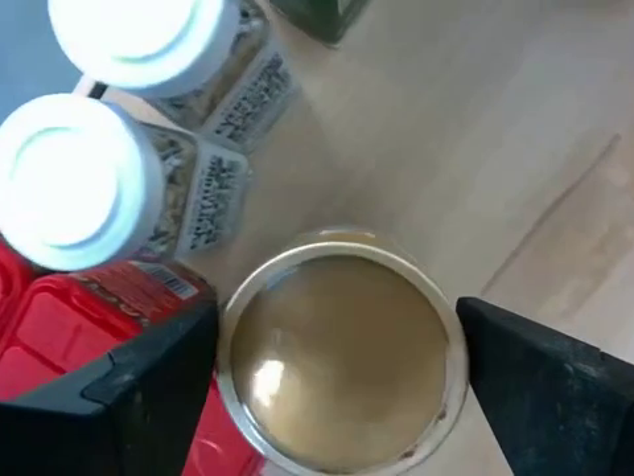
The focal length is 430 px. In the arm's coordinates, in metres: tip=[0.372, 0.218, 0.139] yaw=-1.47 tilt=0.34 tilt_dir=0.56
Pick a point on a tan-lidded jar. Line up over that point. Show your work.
Tan-lidded jar: at (338, 351)
Going straight down, the gripper lands at: (332, 316)
Error right in the picture ~ 0.003 m
Error up in the picture ~ -0.003 m
Picture right, in the arm's axes = (cos(yaw), sin(yaw)) = (cos(-1.47), sin(-1.47)) = (0.101, -0.995)
Picture up, in the arm's axes = (-sin(yaw), cos(yaw)) = (0.995, 0.101)
Move = error right * picture right + error up * picture up = 0.003 * (0.101, -0.995) + (-0.003) * (0.995, 0.101) = (-0.003, -0.003) m
New position = tip + move = (0.372, 0.218) + (-0.003, -0.003) = (0.369, 0.215) m
Distance to move = sqrt((-0.003)**2 + (-0.003)**2) = 0.004 m
Lined up before the move (within 0.02 m)? 0.004 < 0.02, so yes
